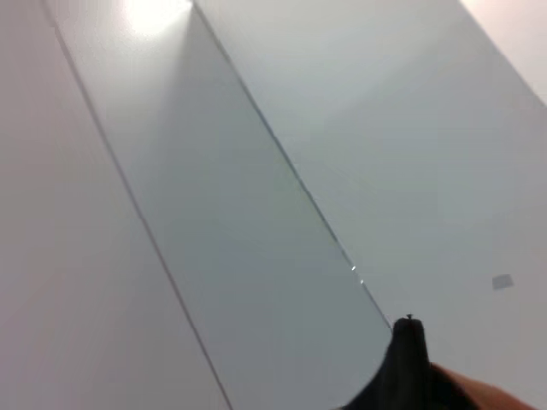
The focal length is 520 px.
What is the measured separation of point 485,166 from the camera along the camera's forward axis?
2.550 feet

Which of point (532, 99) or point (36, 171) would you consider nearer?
point (36, 171)

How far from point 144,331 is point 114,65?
443mm

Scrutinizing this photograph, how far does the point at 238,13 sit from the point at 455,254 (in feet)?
2.06

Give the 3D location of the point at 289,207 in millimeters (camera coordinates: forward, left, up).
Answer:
(877, -36, -1)

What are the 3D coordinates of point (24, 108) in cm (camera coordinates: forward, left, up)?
(64.2, 29.7, 12.2)

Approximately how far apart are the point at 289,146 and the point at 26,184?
507mm

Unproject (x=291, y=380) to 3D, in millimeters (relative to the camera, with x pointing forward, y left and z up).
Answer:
(650, -29, -216)

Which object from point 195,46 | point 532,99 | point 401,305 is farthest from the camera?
point 195,46

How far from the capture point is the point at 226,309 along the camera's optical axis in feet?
2.14

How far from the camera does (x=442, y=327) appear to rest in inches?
31.77

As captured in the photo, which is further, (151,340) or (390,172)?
(390,172)

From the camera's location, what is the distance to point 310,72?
0.95 m

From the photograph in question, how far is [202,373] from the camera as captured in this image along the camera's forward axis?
57.2cm

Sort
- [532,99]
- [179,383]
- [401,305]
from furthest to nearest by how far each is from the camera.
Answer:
1. [401,305]
2. [532,99]
3. [179,383]

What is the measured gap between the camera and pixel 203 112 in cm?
89.2

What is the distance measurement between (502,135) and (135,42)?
1.973 ft

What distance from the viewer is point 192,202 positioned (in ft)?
2.40

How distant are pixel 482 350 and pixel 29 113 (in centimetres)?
70.1

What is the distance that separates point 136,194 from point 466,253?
1.608 ft

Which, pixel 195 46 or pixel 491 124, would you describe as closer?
pixel 491 124

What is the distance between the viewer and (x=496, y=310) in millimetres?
764

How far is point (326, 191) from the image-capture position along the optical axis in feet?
3.03
